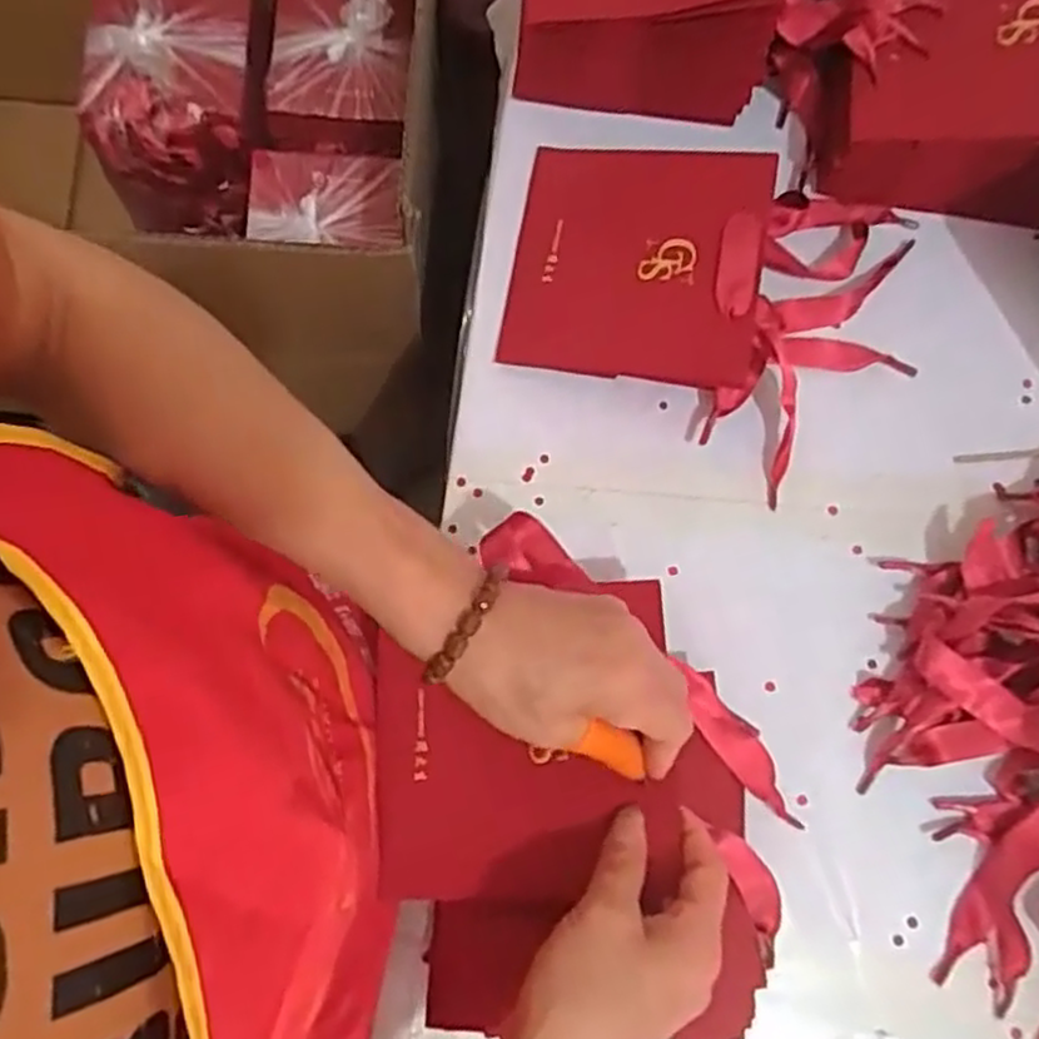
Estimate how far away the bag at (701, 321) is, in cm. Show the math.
Edge pixels: (504, 364), (911, 367)
Physical size ≈ 22.5 cm
Size in pixels = √((911 − 504)² + (367 − 364)²) = 407 px
Focal length ≈ 850 px
Depth = focal length × physical size ÷ size in pixels = 850 × 22.5 ÷ 407 = 47.0 cm
